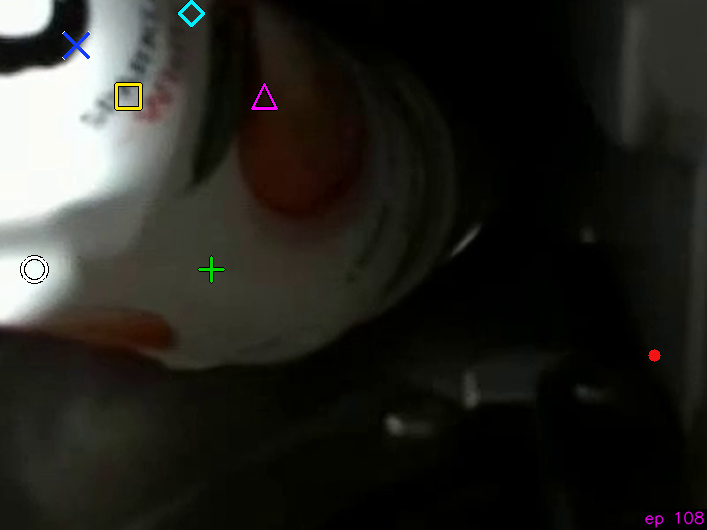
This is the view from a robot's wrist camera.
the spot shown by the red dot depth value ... 13.1 cm
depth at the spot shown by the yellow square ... 14.4 cm
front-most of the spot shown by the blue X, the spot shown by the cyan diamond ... the spot shown by the blue X
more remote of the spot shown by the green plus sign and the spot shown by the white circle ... the spot shown by the green plus sign
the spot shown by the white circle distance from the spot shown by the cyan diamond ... 3.6 cm
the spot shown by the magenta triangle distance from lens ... 17.3 cm
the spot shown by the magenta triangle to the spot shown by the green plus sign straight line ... 2.4 cm
